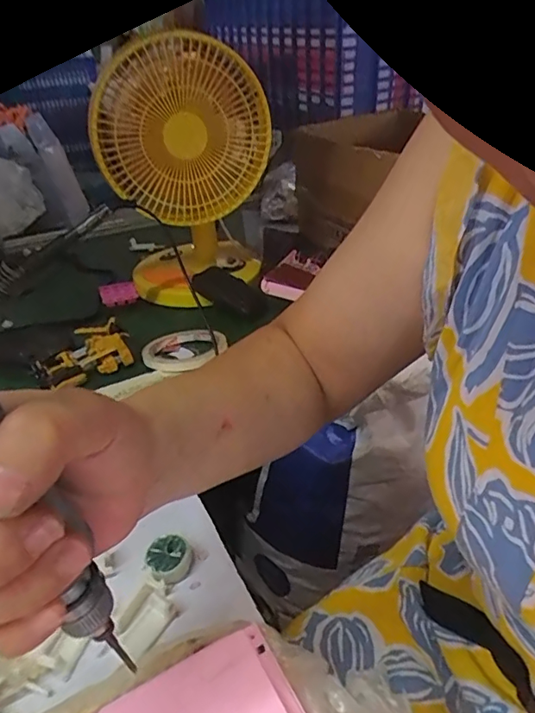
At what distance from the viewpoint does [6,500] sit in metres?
0.147

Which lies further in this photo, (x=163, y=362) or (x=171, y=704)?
(x=163, y=362)

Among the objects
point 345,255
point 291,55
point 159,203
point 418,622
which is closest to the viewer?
point 345,255

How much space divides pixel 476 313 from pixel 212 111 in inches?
19.23

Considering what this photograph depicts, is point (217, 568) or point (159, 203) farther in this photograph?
point (159, 203)

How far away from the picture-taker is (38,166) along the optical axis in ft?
5.828

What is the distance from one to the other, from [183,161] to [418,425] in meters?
0.452

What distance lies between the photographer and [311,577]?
79.0cm

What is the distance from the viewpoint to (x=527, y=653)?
0.307 meters

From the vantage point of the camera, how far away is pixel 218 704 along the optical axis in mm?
264

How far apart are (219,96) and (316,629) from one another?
57.5cm

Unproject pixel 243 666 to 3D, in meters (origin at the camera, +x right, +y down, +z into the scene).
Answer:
(-0.013, 0.167, 0.279)

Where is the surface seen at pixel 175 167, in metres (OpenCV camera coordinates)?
(-0.116, -0.239, 0.658)

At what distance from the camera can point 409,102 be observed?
1499mm

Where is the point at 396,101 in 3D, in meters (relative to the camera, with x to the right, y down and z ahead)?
(0.370, -0.731, 1.490)

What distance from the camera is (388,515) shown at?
0.721 m

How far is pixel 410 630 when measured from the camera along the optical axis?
1.337 ft

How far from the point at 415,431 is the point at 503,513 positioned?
0.441 meters

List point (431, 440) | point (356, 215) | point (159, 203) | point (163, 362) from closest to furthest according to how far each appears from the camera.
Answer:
1. point (431, 440)
2. point (163, 362)
3. point (159, 203)
4. point (356, 215)

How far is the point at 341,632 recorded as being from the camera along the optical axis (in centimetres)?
41.0

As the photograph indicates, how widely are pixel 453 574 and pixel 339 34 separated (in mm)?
1361

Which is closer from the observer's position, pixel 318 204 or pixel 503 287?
pixel 503 287

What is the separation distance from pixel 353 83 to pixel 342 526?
1204mm
